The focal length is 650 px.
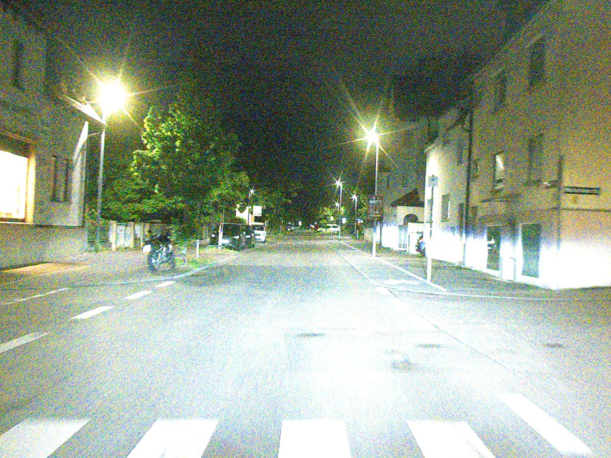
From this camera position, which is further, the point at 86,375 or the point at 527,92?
the point at 527,92

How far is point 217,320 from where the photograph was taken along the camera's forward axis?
1077cm

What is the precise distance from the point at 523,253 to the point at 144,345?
13.6 metres

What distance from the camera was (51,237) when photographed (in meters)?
22.1

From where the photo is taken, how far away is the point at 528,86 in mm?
19052

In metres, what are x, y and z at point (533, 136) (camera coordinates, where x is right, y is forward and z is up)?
(6.55, 18.40, 2.53)

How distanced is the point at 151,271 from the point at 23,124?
564cm

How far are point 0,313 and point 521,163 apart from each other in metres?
14.6

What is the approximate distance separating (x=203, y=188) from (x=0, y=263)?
26.1 feet

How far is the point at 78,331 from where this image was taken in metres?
9.52

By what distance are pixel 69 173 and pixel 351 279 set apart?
1165 centimetres

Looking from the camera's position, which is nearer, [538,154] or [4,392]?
[4,392]

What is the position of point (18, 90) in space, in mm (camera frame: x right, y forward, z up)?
(-8289, 19342, 3838)

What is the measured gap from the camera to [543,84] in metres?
17.8

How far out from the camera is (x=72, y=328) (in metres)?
9.68

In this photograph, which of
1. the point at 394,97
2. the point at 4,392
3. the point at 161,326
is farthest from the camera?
the point at 394,97

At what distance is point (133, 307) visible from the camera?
12.3 metres

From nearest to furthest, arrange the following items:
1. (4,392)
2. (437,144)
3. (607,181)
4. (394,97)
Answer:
(4,392) → (607,181) → (437,144) → (394,97)

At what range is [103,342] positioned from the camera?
858 centimetres

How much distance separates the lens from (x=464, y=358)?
25.2ft

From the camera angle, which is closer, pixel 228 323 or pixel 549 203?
pixel 228 323

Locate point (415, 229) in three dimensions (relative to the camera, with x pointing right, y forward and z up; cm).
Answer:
(691, 4086, 0)

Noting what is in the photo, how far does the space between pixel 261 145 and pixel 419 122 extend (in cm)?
2426
